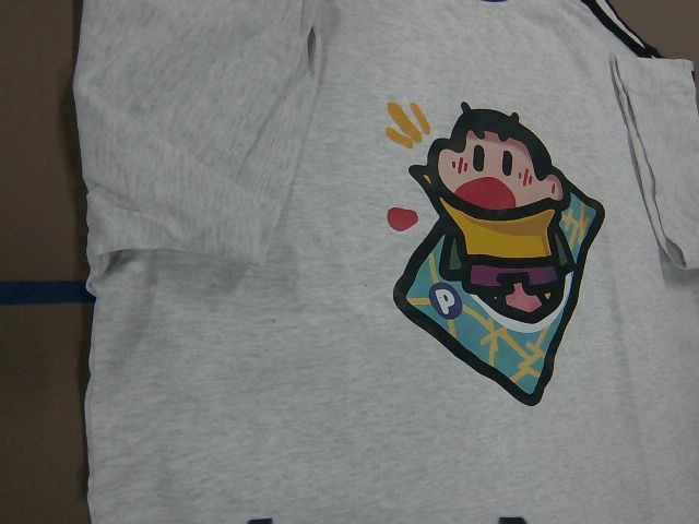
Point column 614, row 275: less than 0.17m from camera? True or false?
false
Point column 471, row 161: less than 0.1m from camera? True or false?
false
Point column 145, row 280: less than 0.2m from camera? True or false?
false
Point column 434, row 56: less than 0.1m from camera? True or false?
false
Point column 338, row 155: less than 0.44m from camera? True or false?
true
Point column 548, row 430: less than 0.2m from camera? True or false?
false
